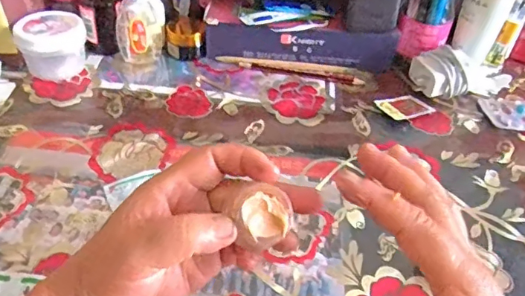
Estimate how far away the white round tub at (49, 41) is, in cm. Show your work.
Edge pixels: (13, 39), (86, 39)
Real size: about 7.8 cm
Size in pixels = 86 - 13 = 73 px
Focal length: about 500 px
Distance = focal length * real size / size in pixels = 500 * 7.8 / 73 = 53.4 cm
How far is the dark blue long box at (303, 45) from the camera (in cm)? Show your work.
Edge pixels: (205, 45), (396, 51)
Real size: about 21.8 cm
Size in pixels = sqrt((396 - 205)^2 + (51 - 45)^2) = 191 px
Distance = focal length * real size / size in pixels = 500 * 21.8 / 191 = 57.1 cm
